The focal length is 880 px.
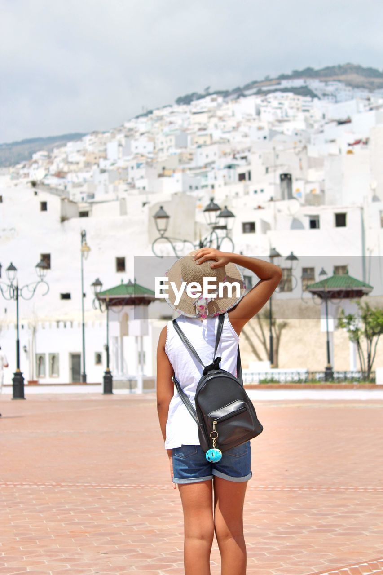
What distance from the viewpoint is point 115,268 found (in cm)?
5334

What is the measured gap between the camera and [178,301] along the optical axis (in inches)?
168

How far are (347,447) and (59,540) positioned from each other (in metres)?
6.67

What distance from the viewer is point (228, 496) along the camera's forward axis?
411 cm

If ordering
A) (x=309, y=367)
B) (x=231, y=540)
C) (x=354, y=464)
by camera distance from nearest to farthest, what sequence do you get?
(x=231, y=540) → (x=354, y=464) → (x=309, y=367)

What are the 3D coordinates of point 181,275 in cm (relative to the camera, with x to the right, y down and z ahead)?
(-5, -6, 430)

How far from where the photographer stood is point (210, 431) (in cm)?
396

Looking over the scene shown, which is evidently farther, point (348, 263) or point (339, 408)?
point (348, 263)

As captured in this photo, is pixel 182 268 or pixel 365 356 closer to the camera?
pixel 182 268

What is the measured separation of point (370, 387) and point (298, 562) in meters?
23.7

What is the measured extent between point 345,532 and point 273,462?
424 centimetres

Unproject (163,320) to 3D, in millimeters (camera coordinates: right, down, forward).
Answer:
(-1439, 1729, 45688)

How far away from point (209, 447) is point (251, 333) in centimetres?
4109

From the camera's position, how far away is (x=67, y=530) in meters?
6.68

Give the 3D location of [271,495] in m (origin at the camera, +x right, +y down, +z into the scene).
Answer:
(0.75, 1.94, 8.23)

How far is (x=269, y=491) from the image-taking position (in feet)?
27.8

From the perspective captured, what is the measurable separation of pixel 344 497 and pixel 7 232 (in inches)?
1965

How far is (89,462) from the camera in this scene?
35.6ft

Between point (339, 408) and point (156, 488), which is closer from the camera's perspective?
point (156, 488)

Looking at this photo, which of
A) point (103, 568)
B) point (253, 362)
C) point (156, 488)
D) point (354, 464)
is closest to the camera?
point (103, 568)

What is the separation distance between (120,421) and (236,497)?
14.2 meters

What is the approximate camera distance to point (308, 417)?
61.2 feet

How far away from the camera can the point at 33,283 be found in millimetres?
54688
